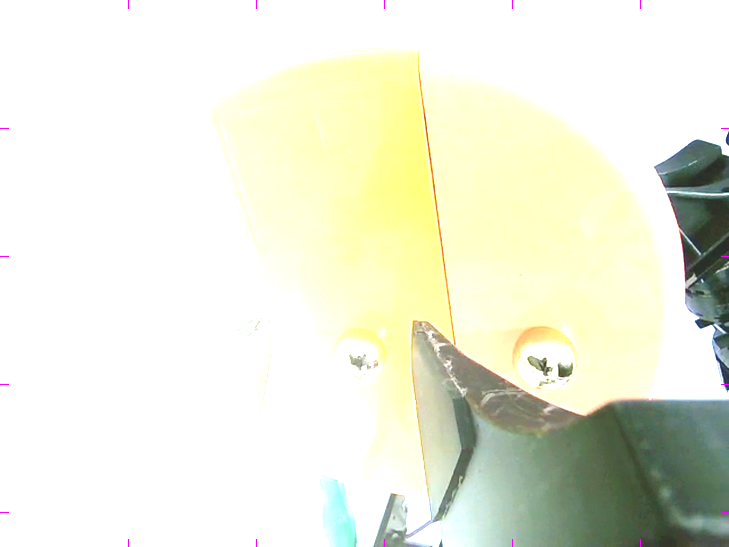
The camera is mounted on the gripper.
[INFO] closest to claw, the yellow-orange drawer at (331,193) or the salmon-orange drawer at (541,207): the yellow-orange drawer
